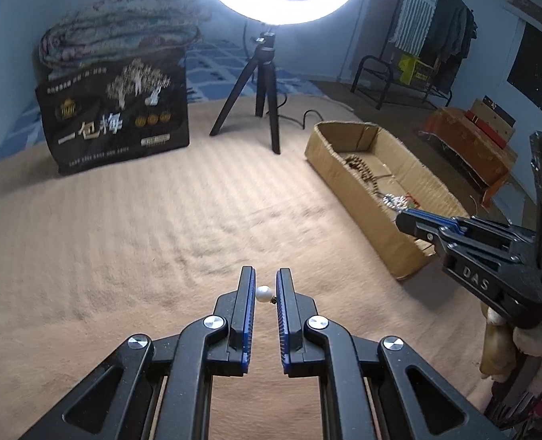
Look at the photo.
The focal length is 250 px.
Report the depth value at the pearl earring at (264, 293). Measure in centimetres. about 11.9 centimetres
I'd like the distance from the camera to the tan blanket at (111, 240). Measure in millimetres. about 241 millimetres
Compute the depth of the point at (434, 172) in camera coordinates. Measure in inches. about 47.6 inches
